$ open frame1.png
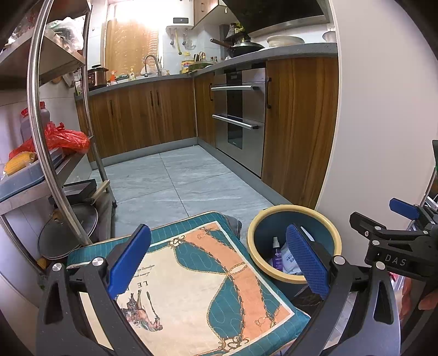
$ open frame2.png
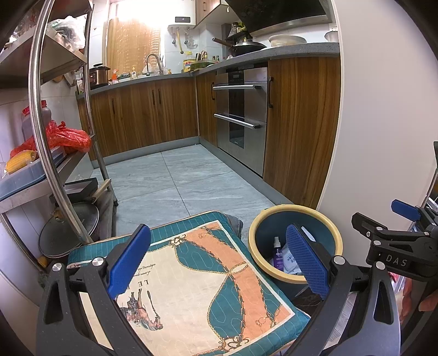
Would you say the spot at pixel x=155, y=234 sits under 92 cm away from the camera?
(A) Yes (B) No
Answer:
(A)
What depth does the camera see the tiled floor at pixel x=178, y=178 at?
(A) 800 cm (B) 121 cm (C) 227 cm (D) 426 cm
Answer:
(B)
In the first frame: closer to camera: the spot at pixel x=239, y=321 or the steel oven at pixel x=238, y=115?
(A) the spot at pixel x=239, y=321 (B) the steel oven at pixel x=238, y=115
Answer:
(A)
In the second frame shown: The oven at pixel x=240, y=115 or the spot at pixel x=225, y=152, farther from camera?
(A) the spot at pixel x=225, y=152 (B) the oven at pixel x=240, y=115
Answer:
(A)
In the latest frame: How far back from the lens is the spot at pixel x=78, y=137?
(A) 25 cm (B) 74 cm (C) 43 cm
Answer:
(C)
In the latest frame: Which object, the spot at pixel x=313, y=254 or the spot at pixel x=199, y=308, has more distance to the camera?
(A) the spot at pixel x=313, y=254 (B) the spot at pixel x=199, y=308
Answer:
(B)
